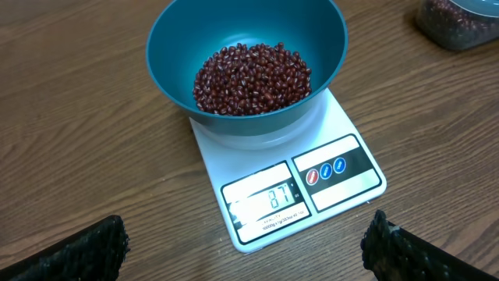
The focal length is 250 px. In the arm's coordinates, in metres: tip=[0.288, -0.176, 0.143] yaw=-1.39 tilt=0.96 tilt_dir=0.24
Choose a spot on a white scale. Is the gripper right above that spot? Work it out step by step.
White scale: at (293, 175)
Going straight down, the gripper lands at: (261, 258)
Error right in the picture ≈ 0.031 m
Error up in the picture ≈ 0.070 m
Picture right, in the arm's axes = (cos(yaw), sin(yaw)) = (cos(-1.39), sin(-1.39)) = (0.180, -0.984)
Picture up, in the arm's axes = (-sin(yaw), cos(yaw)) = (0.984, 0.180)
Move = error right × picture right + error up × picture up = 0.031 × (0.180, -0.984) + 0.070 × (0.984, 0.180) = (0.074, -0.018) m
New position = tip + move = (0.288, -0.176) + (0.074, -0.018) = (0.362, -0.194) m
Distance to move = √(0.074² + (-0.018)²) = 0.076 m
Lined up (within 0.02 m)? 0.076 ≥ 0.02, so no
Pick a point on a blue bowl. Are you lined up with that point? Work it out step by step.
Blue bowl: at (199, 26)
Going straight down, the gripper lands at: (261, 258)
Error right in the picture ≈ -0.060 m
Error up in the picture ≈ 0.215 m
Picture right, in the arm's axes = (cos(yaw), sin(yaw)) = (cos(-1.39), sin(-1.39)) = (0.180, -0.984)
Picture up, in the arm's axes = (-sin(yaw), cos(yaw)) = (0.984, 0.180)
Move = error right × picture right + error up × picture up = -0.060 × (0.180, -0.984) + 0.215 × (0.984, 0.180) = (0.201, 0.098) m
New position = tip + move = (0.288, -0.176) + (0.201, 0.098) = (0.489, -0.078) m
Distance to move = √(0.201² + 0.098²) = 0.224 m
Lined up (within 0.02 m)? 0.224 ≥ 0.02, so no
